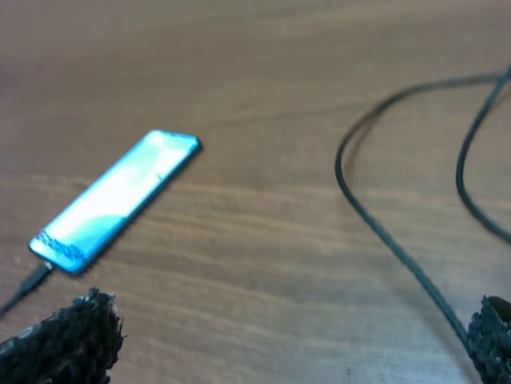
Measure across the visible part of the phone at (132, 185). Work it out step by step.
Actual size ≈ 15.9 cm
Edges: (49, 262), (187, 135)
Size in the image = √((187 - 49)² + (262 - 135)²) = 188 px
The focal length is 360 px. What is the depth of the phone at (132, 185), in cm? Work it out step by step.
Depth = focal length × actual size / size in the image = 360 × 15.9 / 188 = 30.4 cm
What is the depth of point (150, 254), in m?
0.274
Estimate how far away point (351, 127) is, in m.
0.326
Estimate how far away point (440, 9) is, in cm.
45.4
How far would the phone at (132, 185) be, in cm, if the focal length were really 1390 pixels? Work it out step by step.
Depth = focal length × actual size / size in the image = 1390 × 15.9 / 188 = 117.6 cm
